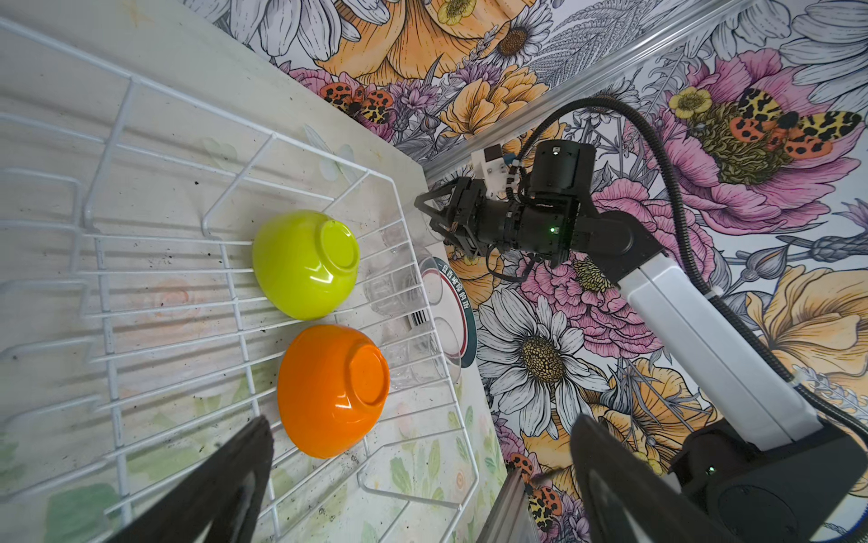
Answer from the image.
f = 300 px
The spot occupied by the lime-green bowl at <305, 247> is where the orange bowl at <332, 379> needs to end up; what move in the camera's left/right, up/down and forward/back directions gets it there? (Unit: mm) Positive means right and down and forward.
[-30, -106, 19]

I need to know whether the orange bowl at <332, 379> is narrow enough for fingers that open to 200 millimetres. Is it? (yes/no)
yes

